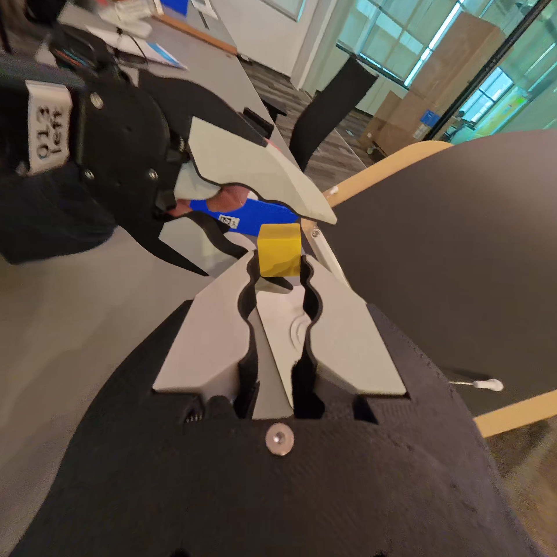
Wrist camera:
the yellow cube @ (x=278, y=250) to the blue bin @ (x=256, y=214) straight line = 363 millimetres.
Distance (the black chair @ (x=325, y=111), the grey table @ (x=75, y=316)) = 1312 millimetres.
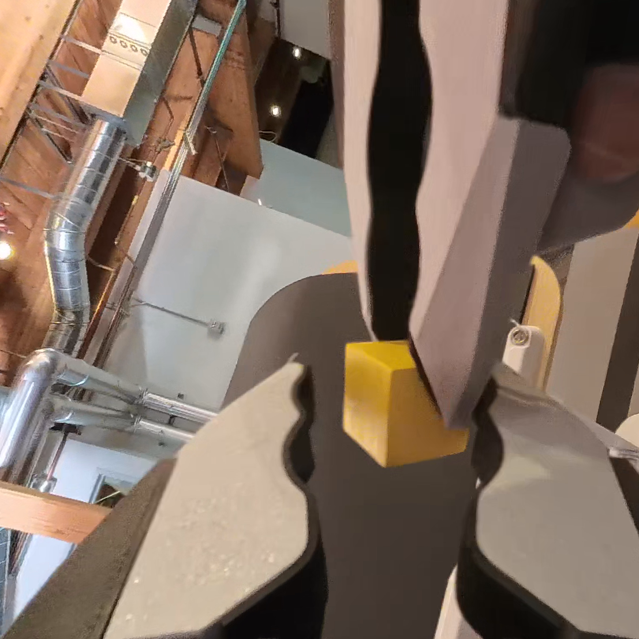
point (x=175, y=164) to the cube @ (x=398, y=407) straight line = 5421 millimetres.
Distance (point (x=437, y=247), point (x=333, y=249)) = 5068 millimetres.
